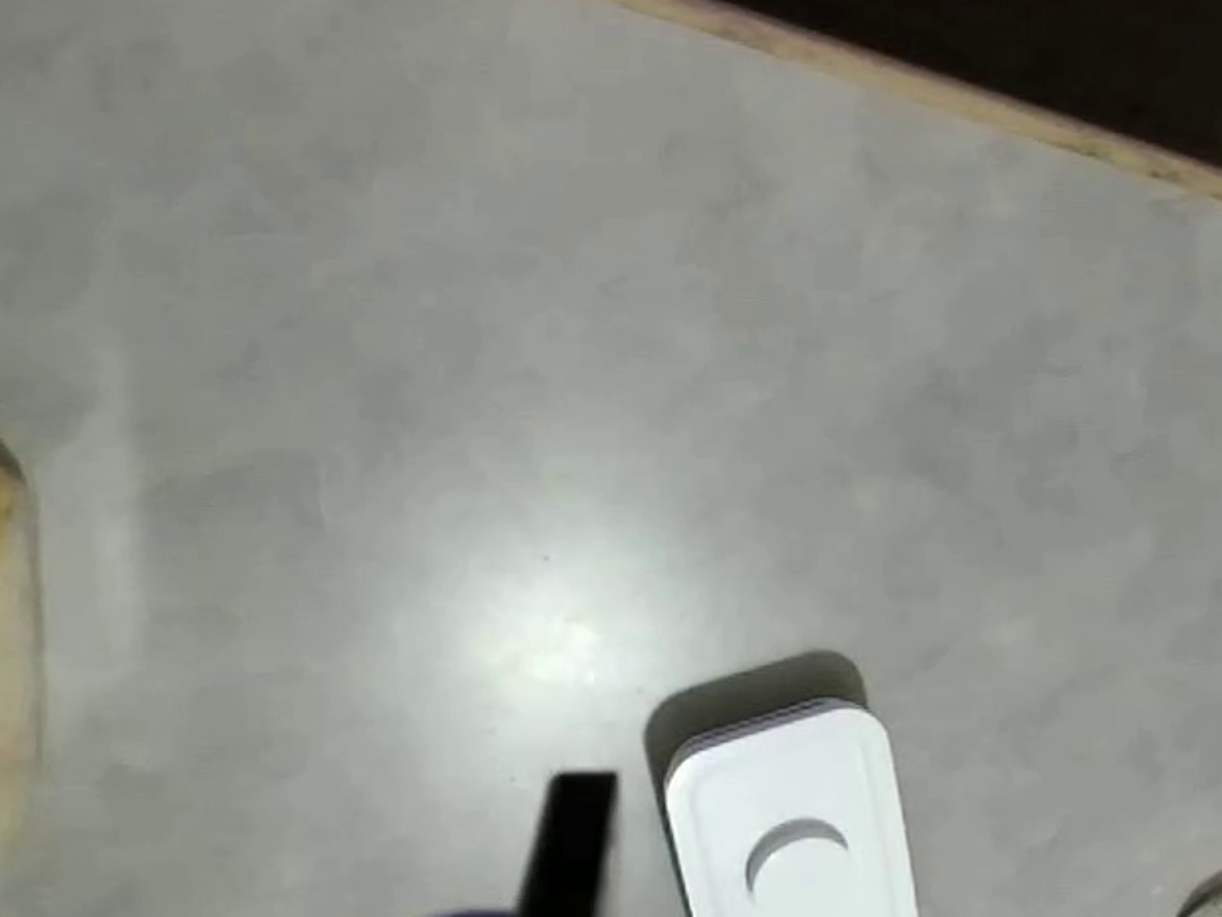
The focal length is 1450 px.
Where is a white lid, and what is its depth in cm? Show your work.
Location: (783, 801)
Opposite edges: (684, 885), (906, 836)
Apparent size = √((906 − 684)² + (885 − 836)²) = 227 px
Real size ≈ 10.6 cm
Distance from the camera = focal length × real size ÷ apparent size = 1450 × 10.6 ÷ 227 = 67.7 cm
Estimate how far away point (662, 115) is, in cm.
54.9
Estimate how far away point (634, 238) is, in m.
0.566
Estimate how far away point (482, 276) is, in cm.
55.8
